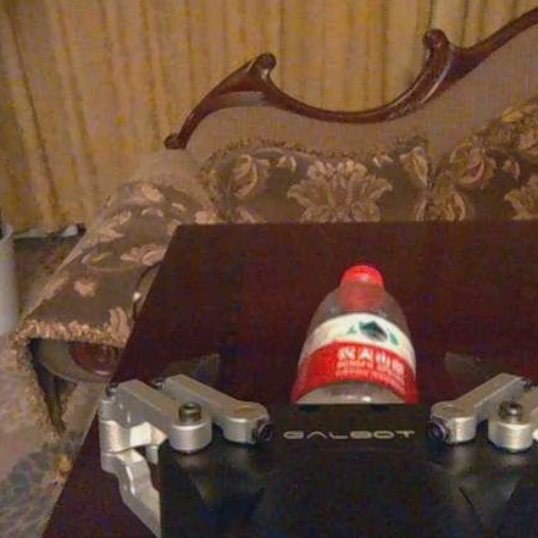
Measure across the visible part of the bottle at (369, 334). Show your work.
True size: about 5.6 cm
Edge pixels: (309, 334), (409, 334)
Size in pixels = 409 - 309 = 100 px
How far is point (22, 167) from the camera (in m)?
2.091
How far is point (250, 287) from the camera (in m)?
0.422
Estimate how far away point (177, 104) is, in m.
2.072
